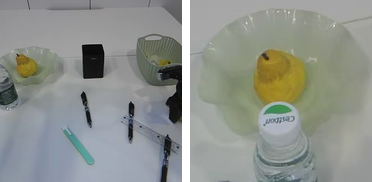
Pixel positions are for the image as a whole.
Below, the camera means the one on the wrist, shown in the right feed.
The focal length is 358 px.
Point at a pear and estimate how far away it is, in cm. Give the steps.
Position in the image: (279, 77)
Edges: (253, 77), (305, 77)
Size in the image = 305 - 253 = 52 px
Physical size ~ 6.7 cm
Depth = focal length * physical size / size in the image = 358 * 6.7 / 52 = 46.1 cm
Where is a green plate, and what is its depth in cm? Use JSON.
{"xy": [343, 58], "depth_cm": 49.0}
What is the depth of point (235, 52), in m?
0.503
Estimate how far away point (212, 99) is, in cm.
44.0
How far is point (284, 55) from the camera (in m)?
0.447
